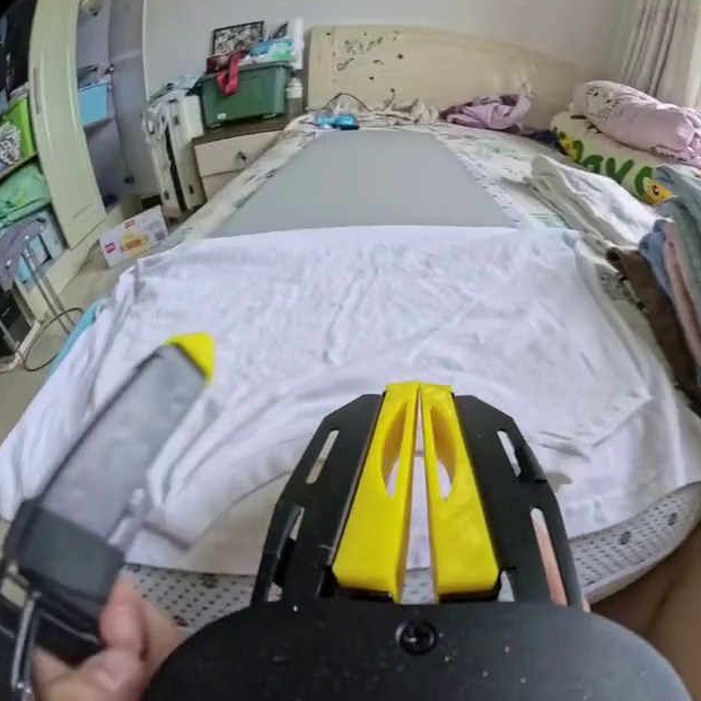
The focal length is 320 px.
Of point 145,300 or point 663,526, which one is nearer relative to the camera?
point 663,526

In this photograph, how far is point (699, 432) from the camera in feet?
0.574

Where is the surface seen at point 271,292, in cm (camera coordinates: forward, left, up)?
(35.9, 9.0, 6.5)

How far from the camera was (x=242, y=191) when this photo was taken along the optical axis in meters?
0.799

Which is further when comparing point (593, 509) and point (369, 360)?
point (369, 360)

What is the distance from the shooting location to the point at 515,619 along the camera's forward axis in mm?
36

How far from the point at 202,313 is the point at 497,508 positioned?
1.166 ft

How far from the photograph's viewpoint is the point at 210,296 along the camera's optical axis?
0.366 m

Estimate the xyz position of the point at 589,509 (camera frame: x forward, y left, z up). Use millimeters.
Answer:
(162, -166, -111)

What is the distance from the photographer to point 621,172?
3.136 ft

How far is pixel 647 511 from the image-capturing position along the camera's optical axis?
0.523 feet

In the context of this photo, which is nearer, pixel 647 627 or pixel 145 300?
pixel 647 627

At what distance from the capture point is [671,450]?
163 millimetres

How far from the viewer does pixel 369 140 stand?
116.7 cm

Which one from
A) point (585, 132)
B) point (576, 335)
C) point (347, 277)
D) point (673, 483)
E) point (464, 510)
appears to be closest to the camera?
point (464, 510)

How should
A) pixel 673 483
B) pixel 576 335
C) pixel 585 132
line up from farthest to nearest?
1. pixel 585 132
2. pixel 576 335
3. pixel 673 483

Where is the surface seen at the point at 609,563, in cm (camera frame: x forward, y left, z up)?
(15.4, -19.5, -16.6)

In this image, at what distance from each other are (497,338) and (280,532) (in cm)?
27.0

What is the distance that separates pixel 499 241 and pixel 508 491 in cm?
43.4

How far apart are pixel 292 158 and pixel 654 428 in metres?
1.151

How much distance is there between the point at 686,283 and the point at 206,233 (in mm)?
792

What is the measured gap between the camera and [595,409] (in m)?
0.208
